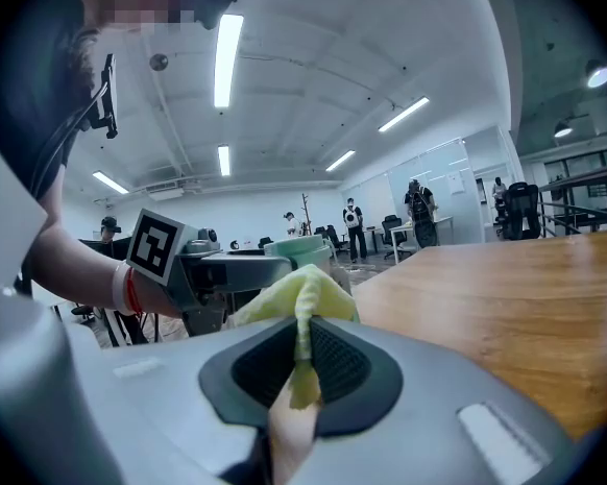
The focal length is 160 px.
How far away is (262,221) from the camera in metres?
4.983

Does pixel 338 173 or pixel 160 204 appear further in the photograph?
pixel 338 173

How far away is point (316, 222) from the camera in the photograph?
5625mm

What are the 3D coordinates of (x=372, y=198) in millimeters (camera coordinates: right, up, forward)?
(2274, 1433, 4800)

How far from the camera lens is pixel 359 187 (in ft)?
17.077

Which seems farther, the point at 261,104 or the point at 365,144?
the point at 365,144

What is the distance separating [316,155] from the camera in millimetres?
5153

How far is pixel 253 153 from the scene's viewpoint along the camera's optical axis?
13.847 ft

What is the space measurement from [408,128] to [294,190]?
3997 millimetres

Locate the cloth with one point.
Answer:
(300, 290)

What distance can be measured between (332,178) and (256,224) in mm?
3294

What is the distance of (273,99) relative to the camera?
248.2 centimetres

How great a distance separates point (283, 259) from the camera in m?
0.150

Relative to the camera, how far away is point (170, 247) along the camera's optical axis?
134 mm

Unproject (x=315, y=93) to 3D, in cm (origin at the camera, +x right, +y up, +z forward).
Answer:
(24.2, 307.7, 249.7)

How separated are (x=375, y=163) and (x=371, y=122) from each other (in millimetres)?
1289

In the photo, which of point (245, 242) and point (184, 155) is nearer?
point (184, 155)

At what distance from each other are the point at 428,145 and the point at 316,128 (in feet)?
9.532
